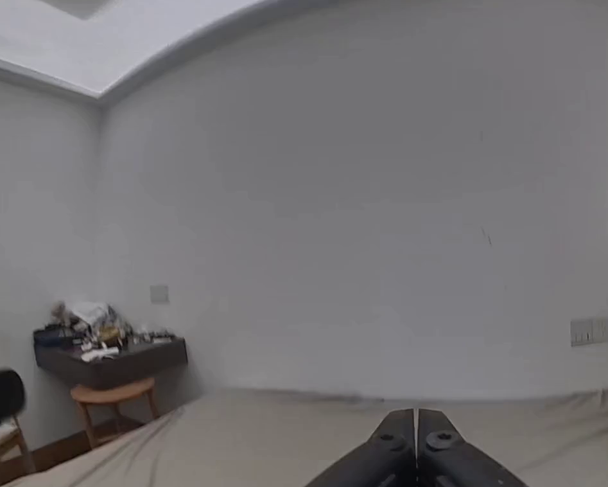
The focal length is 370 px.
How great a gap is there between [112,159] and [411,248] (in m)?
2.227

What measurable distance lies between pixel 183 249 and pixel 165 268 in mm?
200

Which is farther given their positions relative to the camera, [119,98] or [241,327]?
[119,98]

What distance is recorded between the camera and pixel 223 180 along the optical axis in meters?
1.871

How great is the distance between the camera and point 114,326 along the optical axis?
2.020 metres

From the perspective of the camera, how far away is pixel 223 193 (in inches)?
73.61

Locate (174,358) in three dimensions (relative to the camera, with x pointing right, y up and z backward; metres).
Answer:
(-0.752, -0.613, -1.932)

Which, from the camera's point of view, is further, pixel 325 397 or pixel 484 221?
pixel 325 397

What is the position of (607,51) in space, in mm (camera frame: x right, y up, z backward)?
(1156, 833, -977)

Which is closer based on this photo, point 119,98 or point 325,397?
point 325,397

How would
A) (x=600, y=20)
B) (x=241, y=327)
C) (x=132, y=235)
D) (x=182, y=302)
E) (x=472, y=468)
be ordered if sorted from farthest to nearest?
(x=132, y=235) > (x=182, y=302) > (x=241, y=327) > (x=600, y=20) > (x=472, y=468)

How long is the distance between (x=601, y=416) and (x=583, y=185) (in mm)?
855

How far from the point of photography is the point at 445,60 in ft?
4.354

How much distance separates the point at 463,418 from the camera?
43.56 inches

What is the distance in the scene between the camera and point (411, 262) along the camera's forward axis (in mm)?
1380

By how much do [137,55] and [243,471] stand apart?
8.093ft

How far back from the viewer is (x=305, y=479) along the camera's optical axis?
913 mm

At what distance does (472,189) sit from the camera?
49.84 inches

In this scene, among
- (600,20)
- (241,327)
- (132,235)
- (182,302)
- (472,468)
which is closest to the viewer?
(472,468)

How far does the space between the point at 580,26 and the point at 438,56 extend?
0.647m

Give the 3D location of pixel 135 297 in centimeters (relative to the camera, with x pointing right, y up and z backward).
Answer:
(-111.5, -32.9, -225.7)

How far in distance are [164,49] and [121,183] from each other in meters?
0.907

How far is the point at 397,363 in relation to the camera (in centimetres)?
140.0
